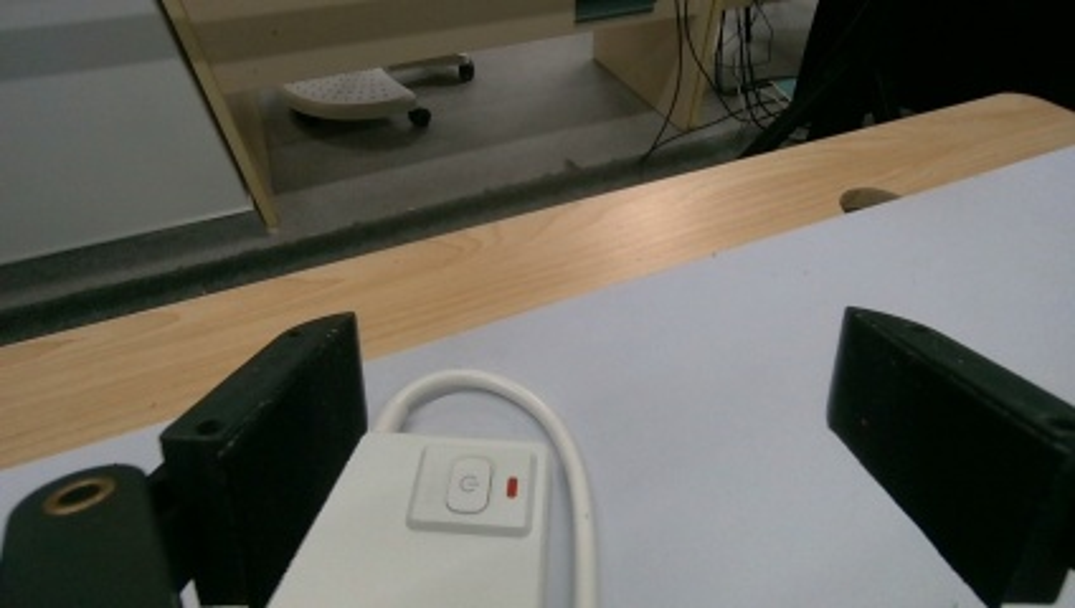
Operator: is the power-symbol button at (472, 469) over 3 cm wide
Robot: No.
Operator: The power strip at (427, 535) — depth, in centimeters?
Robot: Approximately 16.7 cm.
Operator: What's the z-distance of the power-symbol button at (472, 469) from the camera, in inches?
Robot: Approximately 7.1 in.
